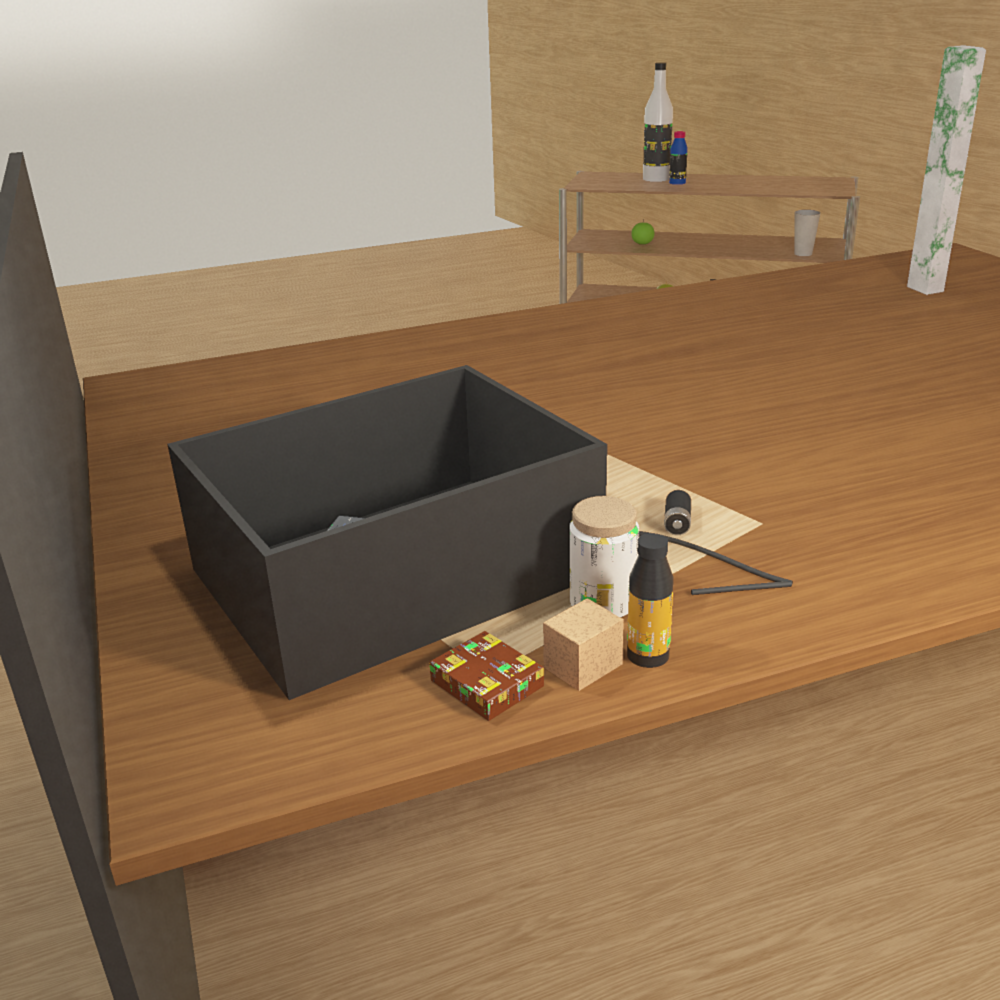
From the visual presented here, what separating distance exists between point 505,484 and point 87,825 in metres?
0.505

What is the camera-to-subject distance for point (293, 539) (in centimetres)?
132.0

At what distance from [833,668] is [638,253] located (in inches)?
77.94

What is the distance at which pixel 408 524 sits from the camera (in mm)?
1041

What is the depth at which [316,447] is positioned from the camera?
1.286m

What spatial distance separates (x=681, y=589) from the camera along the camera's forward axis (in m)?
1.197

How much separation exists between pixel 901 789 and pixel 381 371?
126.3cm

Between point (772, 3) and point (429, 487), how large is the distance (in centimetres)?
322.1

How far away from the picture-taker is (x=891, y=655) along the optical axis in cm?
111.3

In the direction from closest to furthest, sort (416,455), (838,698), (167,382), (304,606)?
1. (304,606)
2. (416,455)
3. (167,382)
4. (838,698)

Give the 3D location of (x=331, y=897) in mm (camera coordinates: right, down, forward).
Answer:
(-294, 695, 1820)

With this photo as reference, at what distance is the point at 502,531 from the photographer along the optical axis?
1.114 m

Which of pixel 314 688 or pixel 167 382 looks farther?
pixel 167 382

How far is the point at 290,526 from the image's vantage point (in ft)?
4.301

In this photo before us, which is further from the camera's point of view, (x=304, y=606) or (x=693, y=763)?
(x=693, y=763)

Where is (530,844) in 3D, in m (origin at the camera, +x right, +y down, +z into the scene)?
(0.056, 0.632, 1.910)

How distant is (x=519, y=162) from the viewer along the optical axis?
5.702 meters
